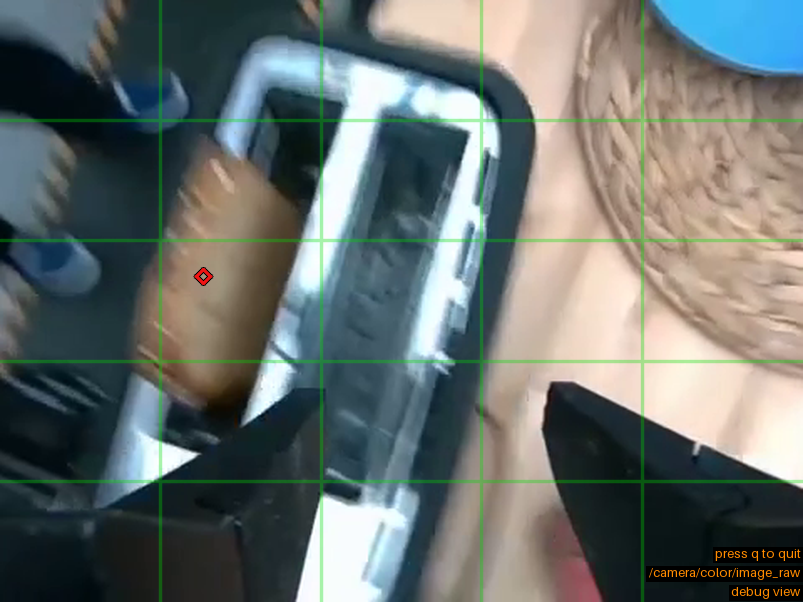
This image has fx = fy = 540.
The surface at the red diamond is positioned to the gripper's left.
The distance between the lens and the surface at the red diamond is 166 millimetres.
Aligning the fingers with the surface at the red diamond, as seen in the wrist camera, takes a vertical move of 5 millimetres up.
